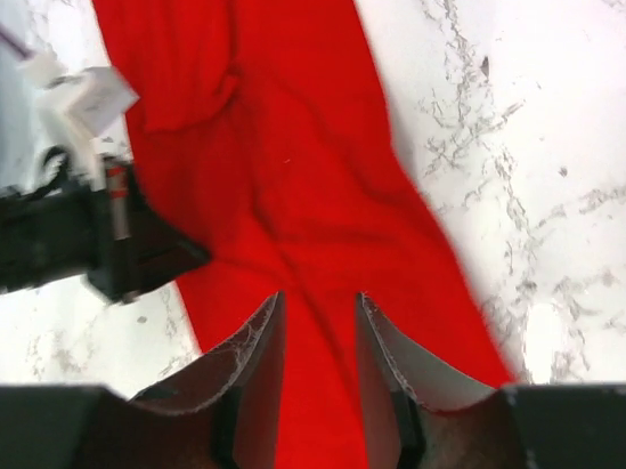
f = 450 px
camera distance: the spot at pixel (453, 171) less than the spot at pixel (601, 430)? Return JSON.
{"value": false}

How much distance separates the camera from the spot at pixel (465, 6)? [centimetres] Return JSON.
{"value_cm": 33}

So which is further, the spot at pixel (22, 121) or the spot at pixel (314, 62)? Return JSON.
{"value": "spot at pixel (22, 121)"}

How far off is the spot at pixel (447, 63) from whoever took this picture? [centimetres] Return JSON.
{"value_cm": 33}

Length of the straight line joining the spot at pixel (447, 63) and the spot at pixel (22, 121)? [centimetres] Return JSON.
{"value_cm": 46}

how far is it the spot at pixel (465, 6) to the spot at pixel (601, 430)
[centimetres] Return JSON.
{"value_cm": 36}

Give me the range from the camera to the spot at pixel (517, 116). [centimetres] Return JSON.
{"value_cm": 31}

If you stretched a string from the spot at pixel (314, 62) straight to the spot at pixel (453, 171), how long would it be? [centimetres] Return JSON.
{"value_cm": 15}

